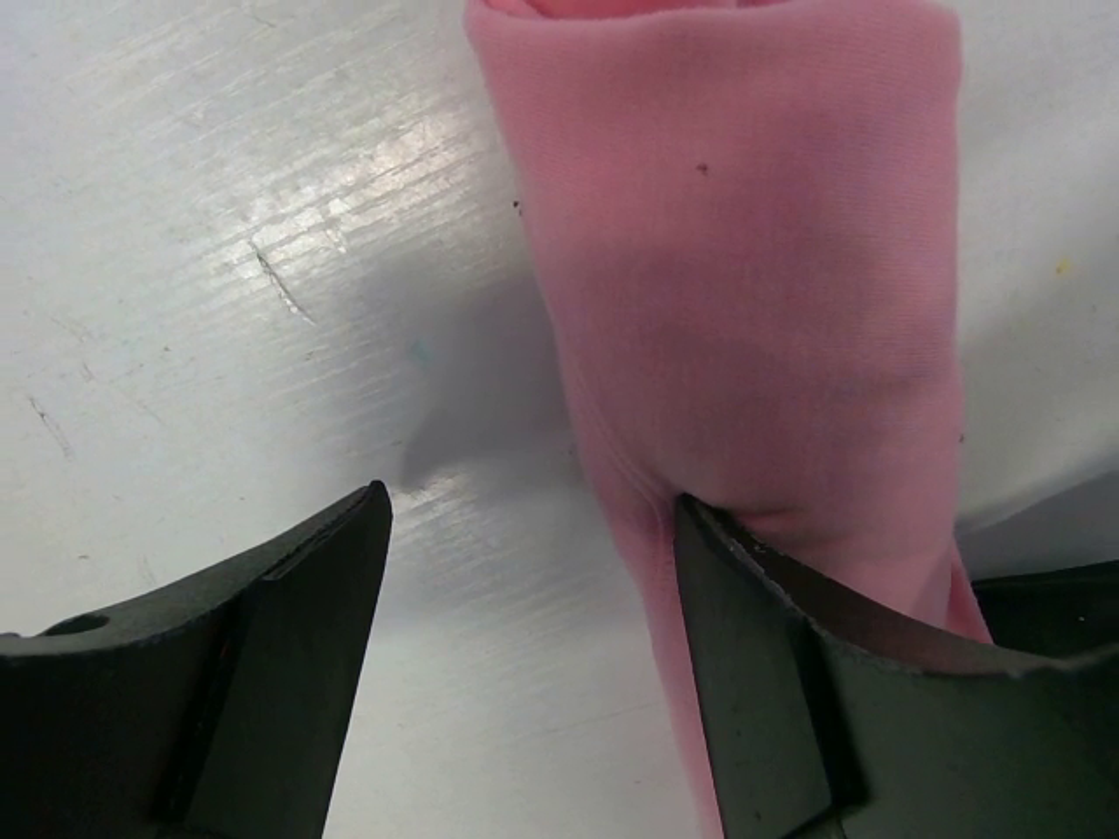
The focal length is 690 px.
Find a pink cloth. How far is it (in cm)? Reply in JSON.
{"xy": [736, 166], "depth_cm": 13.5}
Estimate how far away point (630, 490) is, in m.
0.159
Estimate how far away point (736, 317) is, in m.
0.143
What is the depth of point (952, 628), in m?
0.171
